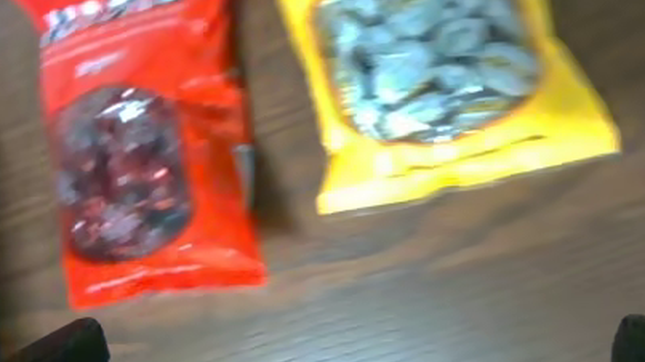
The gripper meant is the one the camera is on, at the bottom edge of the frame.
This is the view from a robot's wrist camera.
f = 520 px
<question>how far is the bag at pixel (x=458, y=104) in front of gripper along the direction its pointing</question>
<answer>about 11.5 centimeters</answer>
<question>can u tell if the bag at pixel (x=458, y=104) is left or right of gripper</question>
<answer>right</answer>
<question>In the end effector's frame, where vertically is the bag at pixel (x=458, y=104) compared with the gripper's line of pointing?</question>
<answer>1.2 centimeters up</answer>
